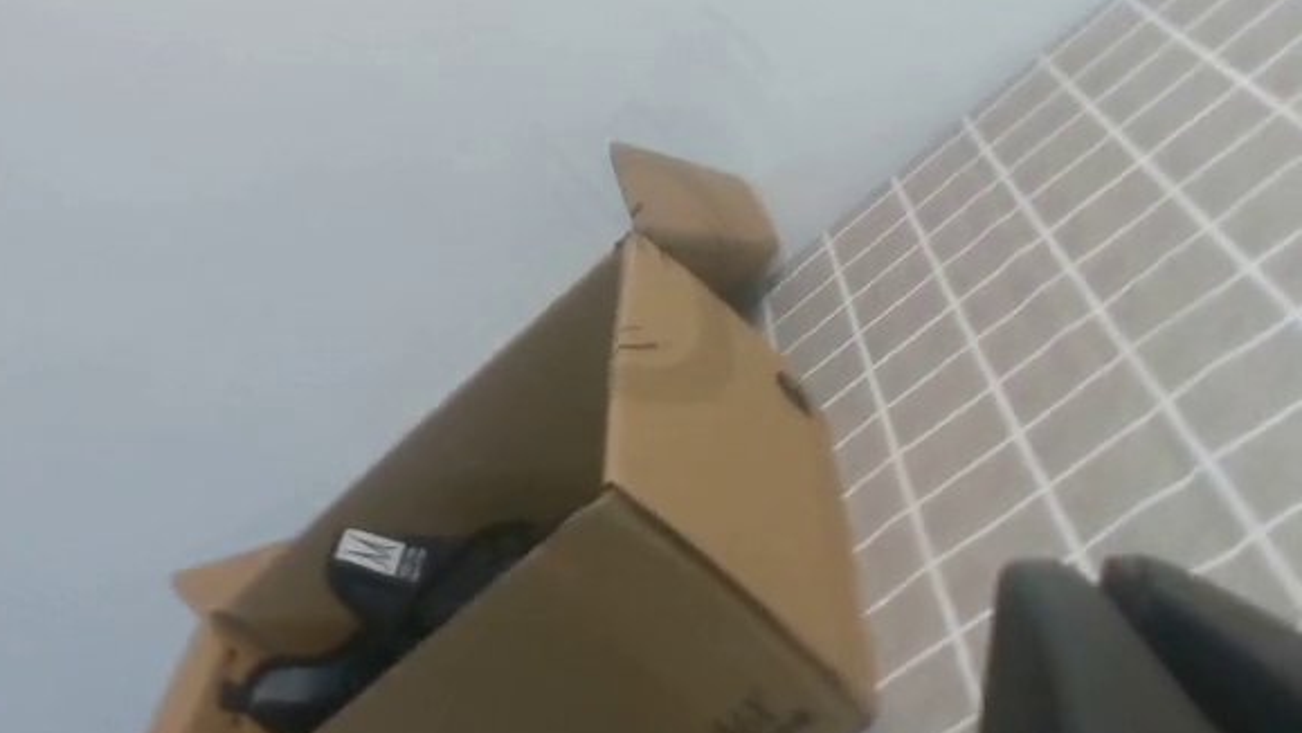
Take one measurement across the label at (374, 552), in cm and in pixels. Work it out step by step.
Real size ≈ 3.0 cm
Opposite edges: (338, 541), (403, 561)
Apparent size = √((403 − 338)² + (561 − 541)²) = 68 px
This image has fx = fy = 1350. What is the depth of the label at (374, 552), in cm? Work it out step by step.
Distance from the camera = focal length × real size / apparent size = 1350 × 3.0 / 68 = 59.6 cm
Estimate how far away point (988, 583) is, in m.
0.455
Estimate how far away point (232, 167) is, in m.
0.782
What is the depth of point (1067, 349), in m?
0.514
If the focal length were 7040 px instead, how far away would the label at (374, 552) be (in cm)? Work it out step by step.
Distance from the camera = focal length × real size / apparent size = 7040 × 3.0 / 68 = 310.6 cm
